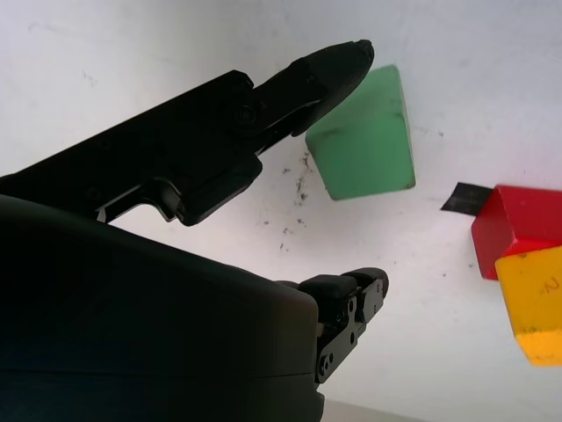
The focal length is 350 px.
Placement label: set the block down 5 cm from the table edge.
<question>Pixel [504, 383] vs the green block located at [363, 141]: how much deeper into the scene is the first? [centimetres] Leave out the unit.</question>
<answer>29.5</answer>
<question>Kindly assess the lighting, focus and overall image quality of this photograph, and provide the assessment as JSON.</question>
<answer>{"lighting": "bright on the pale surface, with the gripper appearing very dark", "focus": "slightly soft", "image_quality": "moderate, with limited fine detail"}</answer>
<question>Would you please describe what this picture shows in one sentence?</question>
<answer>A black robotic gripper with open fingers is positioned over a pale, marked surface on which there are a green block, a red block, a yellow-orange block and a small piece of black material.</answer>
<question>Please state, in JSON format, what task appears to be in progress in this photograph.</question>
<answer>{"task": "picking up or positioning a block", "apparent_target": "green block", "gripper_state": "open", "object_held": false}</answer>
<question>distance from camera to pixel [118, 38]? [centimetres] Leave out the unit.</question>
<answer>20.0</answer>
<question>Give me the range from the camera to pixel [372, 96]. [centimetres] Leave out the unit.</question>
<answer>16.9</answer>
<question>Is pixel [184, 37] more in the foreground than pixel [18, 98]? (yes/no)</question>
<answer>yes</answer>
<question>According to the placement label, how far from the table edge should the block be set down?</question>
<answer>5 cm</answer>
